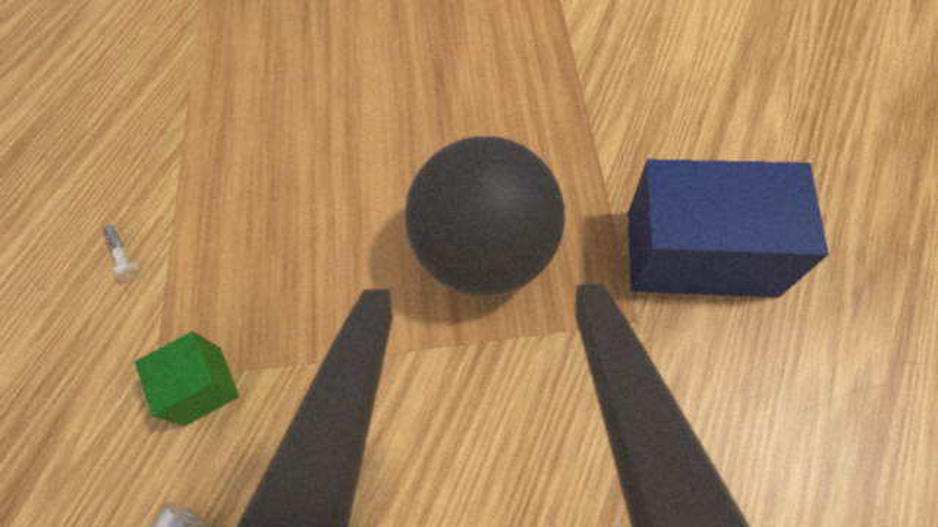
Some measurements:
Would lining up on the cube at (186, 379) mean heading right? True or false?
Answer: False.
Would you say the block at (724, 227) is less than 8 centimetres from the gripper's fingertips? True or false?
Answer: False.
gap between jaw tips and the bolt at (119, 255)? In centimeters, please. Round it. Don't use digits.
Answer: Twenty-four centimetres.
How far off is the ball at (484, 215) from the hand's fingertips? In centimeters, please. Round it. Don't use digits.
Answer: Nine centimetres.
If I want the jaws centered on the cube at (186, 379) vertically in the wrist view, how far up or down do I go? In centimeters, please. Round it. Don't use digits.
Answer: Down nine centimetres.
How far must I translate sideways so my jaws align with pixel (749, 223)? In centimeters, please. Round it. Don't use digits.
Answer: Right eleven centimetres.
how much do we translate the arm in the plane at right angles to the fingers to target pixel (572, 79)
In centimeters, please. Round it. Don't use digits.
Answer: Right five centimetres; up zero centimetres.
